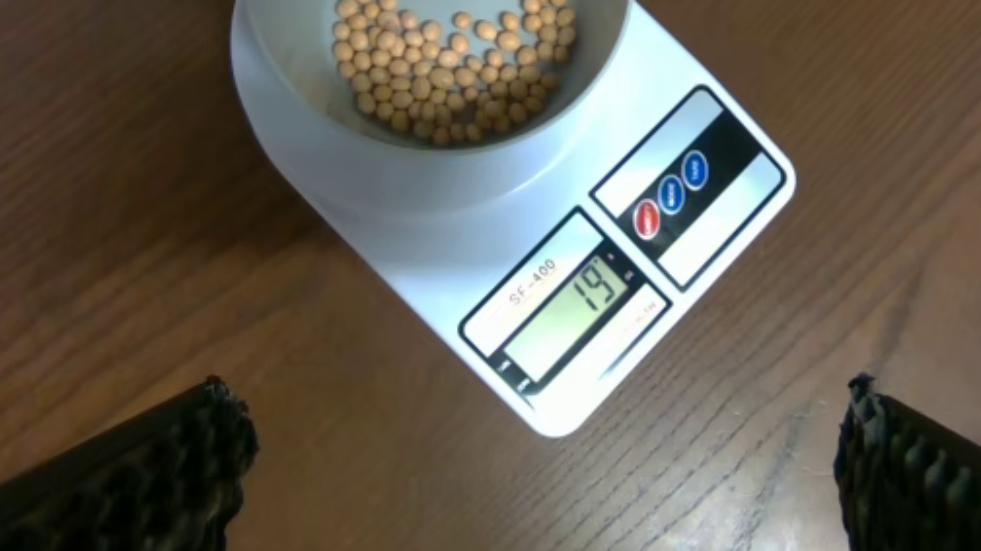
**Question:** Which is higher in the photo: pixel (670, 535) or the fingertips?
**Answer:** The fingertips.

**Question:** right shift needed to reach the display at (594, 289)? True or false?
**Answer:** True.

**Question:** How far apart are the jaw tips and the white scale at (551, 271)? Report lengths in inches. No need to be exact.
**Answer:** Roughly 6in.

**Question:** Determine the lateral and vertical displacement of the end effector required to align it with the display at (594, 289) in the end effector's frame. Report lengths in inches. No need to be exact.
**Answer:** Right by 1in, down by 3in.

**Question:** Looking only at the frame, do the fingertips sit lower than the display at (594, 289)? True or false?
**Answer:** True.

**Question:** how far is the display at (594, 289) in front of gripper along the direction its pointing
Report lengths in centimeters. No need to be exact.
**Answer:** Roughly 14cm.

